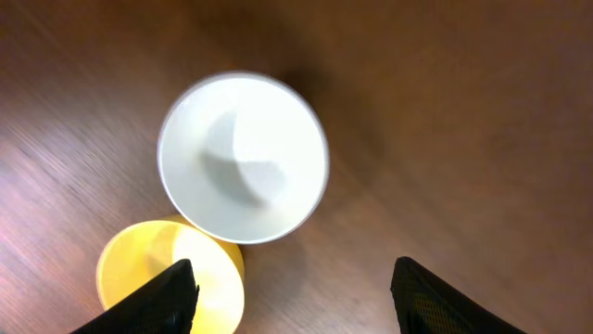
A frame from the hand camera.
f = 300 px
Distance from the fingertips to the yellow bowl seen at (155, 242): 23.1 centimeters.
